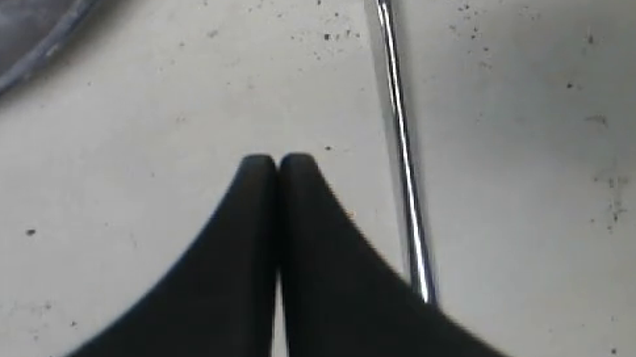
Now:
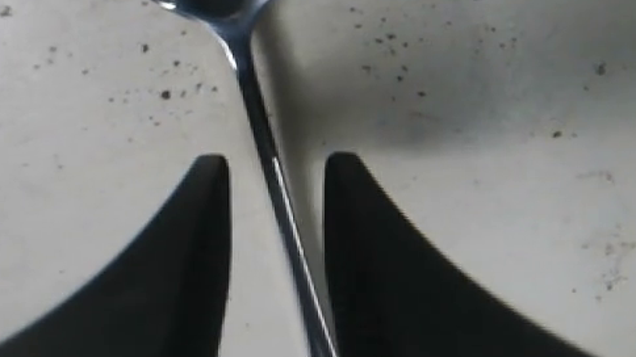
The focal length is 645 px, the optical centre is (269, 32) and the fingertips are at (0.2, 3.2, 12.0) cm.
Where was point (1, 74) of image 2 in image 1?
[227, 12]
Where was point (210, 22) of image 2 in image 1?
out of view
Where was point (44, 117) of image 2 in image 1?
[247, 47]
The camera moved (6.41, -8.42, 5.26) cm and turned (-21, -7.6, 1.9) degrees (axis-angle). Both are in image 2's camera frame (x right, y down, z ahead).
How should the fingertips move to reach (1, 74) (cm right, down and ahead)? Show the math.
In image 1: (227, 12)
Lens distortion: small
With the camera's turn undone = (227, 12) rotated by (21, 7.6, -1.9) degrees = (309, -239)
Disparity in y = -239 - 74 = -313 px
Pixels from centre = -239 - 32 = -271 px
Depth = (focal length · move down - pixels from centre · move ahead) / disparity = (645 · (-8.42) - (-271) · 5.26) / (-313) = (-5430.9 - (-1425.46)) / (-313) = -4005.44 / (-313) = 12.8 cm
Right of the camera = (x - centre x) · depth / focal length = (1 - 269) · 12.8 / 645 = -5.3 cm
Down from the camera = (y - centre y) · depth / focal length = (74 - 32) · 12.8 / 645 = 0.8 cm
From the fingertips = (right, down, depth) - fingertips = (-5.3, 0.8, 12.8) - (0.2, 3.2, 12.0) = (-5.5, -2.4, 0.8) cm
Between the fingers? no
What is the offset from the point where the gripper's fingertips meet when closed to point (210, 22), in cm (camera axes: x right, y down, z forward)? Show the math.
In image 1: out of view, so can't triangulate
Depth by eye ≈ 11.9 cm
Right of the camera = (x - centre x) · depth / focal length = (210 - 269) · 11.9 / 645 = -1.1 cm
Down from the camera = (y - centre y) · depth / focal length = (22 - 32) · 11.9 / 645 = -0.2 cm
From the fingertips = (right, down, depth) - fingertips = (-1.1, -0.2, 11.9) - (0.2, 3.2, 12.0) = (-1.3, -3.4, -0.1) cm
Between the fingers? no
